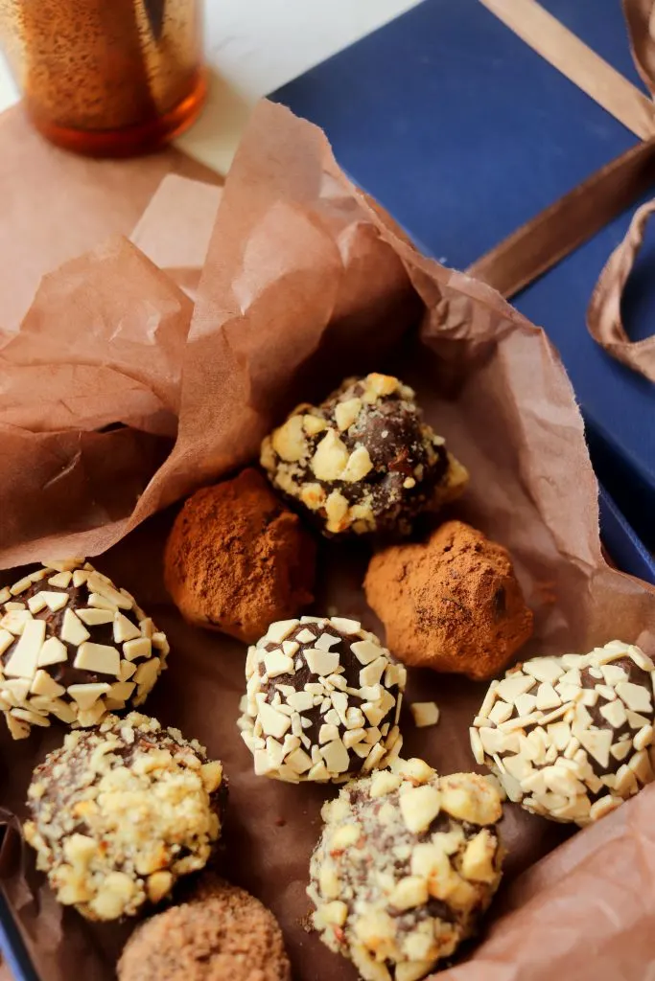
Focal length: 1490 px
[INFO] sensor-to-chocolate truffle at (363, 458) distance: 261 millimetres
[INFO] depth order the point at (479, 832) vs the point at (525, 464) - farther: The point at (525, 464)
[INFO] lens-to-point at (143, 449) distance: 278 millimetres
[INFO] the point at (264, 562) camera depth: 263 millimetres
